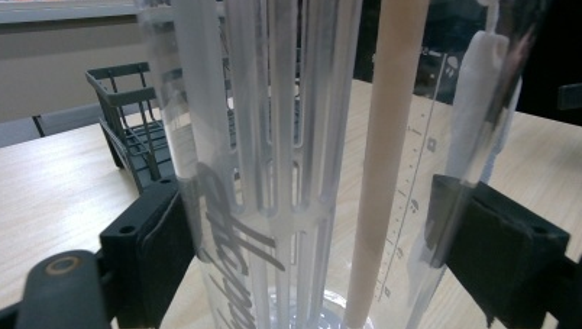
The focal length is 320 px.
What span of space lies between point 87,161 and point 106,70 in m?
0.12

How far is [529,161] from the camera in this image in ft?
1.17

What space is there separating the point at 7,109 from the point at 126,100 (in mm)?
1519

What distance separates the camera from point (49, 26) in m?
1.26

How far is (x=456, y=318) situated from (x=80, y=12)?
1621 mm

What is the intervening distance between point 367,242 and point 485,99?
0.135 ft

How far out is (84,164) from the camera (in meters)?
0.35

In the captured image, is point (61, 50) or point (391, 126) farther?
point (61, 50)

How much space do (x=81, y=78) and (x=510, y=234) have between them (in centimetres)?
171.5

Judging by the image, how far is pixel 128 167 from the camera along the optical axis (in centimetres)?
27.2

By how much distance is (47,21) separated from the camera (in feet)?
4.08

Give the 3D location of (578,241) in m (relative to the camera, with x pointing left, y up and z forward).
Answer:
(-0.225, -0.060, 0.246)

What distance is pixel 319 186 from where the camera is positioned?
0.07 meters

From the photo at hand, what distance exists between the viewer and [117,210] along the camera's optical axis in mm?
277

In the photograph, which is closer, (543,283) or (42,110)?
(543,283)

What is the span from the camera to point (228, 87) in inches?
2.40

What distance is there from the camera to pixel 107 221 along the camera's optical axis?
266 mm

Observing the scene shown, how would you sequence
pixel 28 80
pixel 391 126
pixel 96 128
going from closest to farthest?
pixel 391 126 < pixel 96 128 < pixel 28 80

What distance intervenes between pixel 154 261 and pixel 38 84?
1.67 metres

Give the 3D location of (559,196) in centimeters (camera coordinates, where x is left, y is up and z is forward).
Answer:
(-25.5, -3.0, 29.9)

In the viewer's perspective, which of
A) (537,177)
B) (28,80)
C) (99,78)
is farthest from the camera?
(28,80)

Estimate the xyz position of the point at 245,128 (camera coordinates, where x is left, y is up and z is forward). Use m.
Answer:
(0.009, 0.007, 0.065)

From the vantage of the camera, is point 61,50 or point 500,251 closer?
point 500,251
